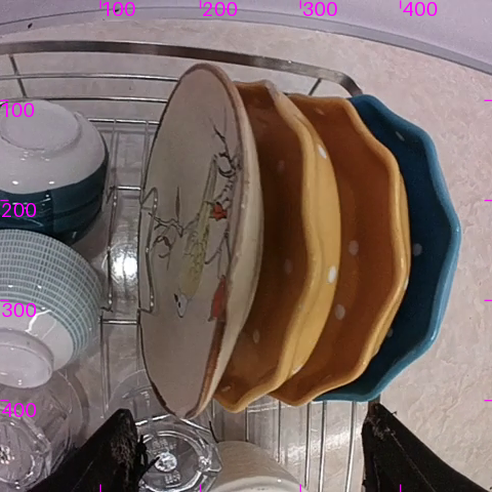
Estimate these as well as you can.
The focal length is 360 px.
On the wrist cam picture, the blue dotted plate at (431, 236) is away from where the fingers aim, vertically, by 1.0 inches up.
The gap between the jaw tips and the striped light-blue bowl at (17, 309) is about 5.8 inches.
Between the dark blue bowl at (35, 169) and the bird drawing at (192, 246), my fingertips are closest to the bird drawing.
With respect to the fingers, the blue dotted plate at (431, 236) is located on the right.
